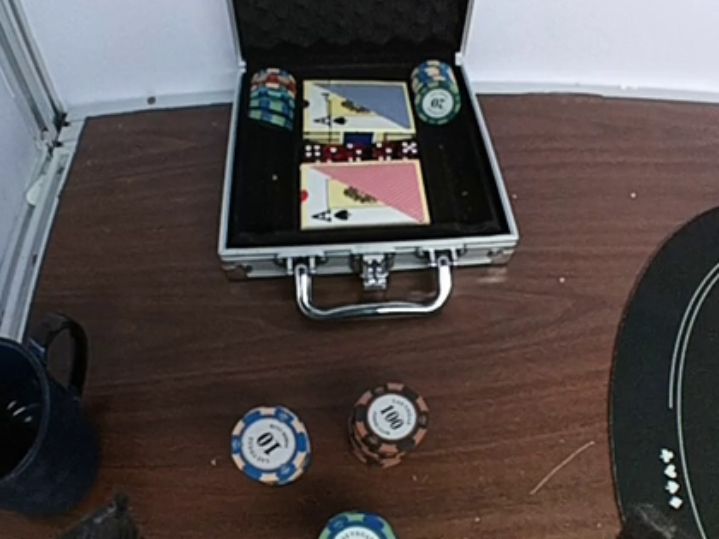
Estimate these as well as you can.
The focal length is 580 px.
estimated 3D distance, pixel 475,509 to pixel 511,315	138 mm.
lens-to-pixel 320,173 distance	429 mm.
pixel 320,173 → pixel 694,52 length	420 mm.
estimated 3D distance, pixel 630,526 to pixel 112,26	539 mm.
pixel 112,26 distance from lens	465 mm.
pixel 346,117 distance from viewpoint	462 mm.
